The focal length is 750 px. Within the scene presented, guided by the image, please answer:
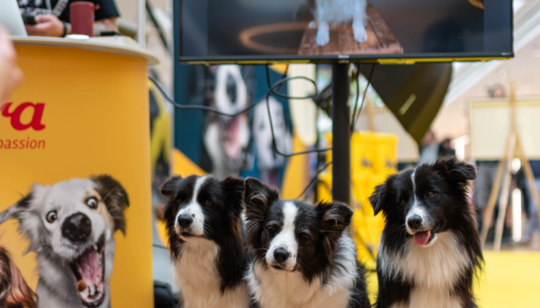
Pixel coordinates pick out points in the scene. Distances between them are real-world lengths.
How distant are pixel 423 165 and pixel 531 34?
11.1 metres

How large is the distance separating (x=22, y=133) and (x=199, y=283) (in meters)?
0.87

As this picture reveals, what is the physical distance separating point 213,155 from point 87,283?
136 inches

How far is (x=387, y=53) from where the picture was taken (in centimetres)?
312

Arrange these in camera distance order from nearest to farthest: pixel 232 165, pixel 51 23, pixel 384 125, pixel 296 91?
1. pixel 51 23
2. pixel 232 165
3. pixel 296 91
4. pixel 384 125

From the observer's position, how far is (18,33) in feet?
9.07

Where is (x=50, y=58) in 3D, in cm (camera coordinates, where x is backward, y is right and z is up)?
(-282, -83, 36)

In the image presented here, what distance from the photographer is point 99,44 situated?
2897 millimetres

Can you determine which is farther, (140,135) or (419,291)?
(140,135)

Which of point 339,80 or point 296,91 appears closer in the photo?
point 339,80

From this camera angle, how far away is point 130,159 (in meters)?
3.07

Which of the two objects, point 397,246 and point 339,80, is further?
point 339,80

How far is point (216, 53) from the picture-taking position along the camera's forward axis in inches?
125

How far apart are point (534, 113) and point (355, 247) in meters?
8.21

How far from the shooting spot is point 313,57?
313 centimetres

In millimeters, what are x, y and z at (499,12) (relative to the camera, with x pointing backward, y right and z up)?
(-3118, 911, 563)

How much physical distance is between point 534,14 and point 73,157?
1094cm

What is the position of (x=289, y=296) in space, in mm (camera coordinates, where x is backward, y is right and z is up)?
(-2521, 64, -480)

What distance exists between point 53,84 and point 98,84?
0.61 feet

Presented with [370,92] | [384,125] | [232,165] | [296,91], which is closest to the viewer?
[232,165]

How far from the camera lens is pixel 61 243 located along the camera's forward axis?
111 inches

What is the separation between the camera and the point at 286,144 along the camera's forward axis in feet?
24.2

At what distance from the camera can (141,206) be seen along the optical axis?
10.2 feet
